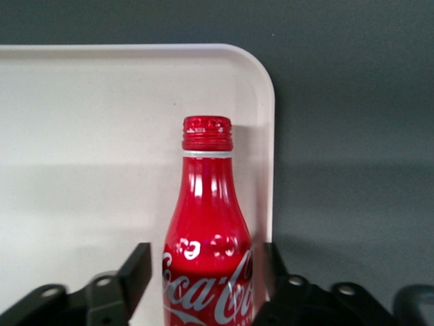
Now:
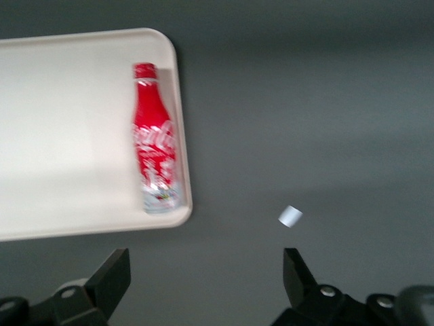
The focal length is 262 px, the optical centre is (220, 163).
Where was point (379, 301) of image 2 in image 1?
on the gripper
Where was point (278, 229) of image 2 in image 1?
out of view
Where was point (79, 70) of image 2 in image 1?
[76, 114]
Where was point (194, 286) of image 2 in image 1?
out of view
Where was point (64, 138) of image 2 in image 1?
[28, 245]
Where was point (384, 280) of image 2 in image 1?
out of view
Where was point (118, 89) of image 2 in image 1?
[148, 159]
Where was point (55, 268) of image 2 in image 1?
out of view
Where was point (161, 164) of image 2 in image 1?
out of view
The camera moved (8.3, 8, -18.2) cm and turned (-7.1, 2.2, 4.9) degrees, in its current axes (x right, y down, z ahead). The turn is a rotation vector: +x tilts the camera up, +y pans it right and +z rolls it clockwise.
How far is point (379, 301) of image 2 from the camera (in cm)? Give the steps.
Same point in image 1: it moves with the camera, so can't triangulate
Depth by eye ≈ 8.9 cm
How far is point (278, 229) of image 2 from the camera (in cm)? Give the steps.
Same point in image 1: out of view, so can't triangulate
Depth by eye ≈ 39.3 cm
